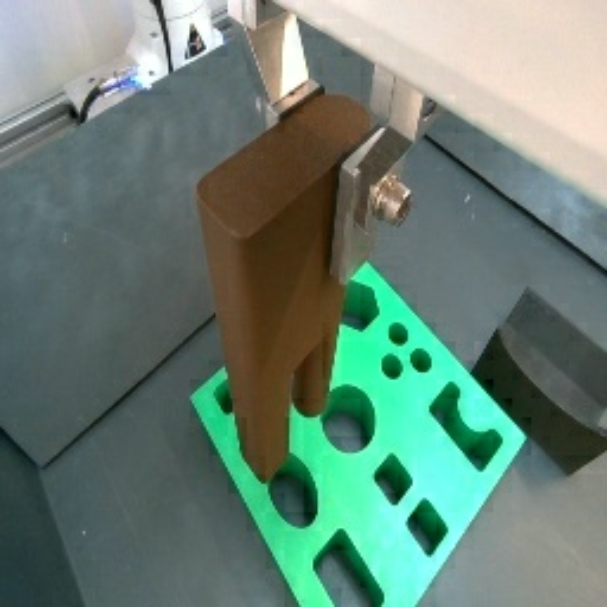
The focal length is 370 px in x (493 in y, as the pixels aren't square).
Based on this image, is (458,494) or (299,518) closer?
(458,494)

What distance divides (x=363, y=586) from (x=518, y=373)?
8.56 inches

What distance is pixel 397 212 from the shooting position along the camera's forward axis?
11.4cm

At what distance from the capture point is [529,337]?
44.1cm

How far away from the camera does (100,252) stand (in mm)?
394

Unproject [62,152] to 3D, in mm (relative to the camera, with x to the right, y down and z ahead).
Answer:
(-233, -115, 367)

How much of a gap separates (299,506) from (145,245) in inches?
10.62

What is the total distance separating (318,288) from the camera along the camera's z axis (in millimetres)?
148

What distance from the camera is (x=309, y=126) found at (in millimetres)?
126

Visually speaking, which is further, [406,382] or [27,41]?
[27,41]

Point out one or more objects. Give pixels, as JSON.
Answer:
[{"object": "green block", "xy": [226, 409]}]

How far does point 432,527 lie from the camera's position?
0.332m

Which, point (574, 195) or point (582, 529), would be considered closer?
point (582, 529)

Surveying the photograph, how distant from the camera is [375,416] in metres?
0.359

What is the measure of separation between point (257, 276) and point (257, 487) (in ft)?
0.823

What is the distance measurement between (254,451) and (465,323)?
358 millimetres

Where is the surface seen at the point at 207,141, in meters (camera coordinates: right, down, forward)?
(-0.107, -0.149, 0.445)

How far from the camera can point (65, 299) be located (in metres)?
0.381
